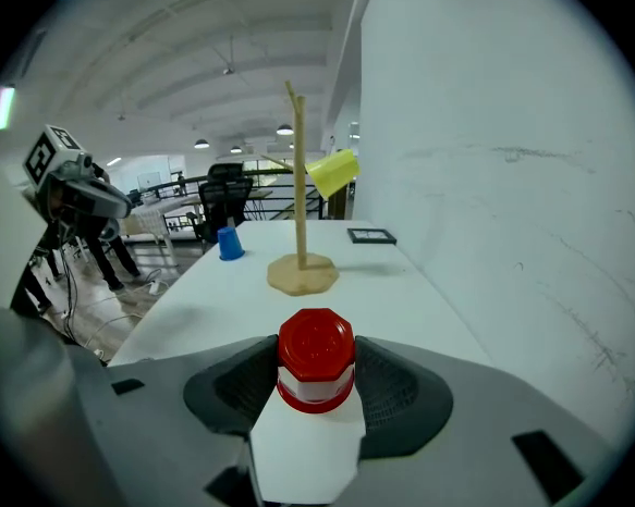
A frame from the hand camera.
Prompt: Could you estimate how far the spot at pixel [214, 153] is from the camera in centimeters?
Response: 408 cm

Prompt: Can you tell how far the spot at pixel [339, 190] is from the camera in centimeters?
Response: 220 cm

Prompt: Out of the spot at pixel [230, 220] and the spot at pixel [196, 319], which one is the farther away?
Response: The spot at pixel [230, 220]

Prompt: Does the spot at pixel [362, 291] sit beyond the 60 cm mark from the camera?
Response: No

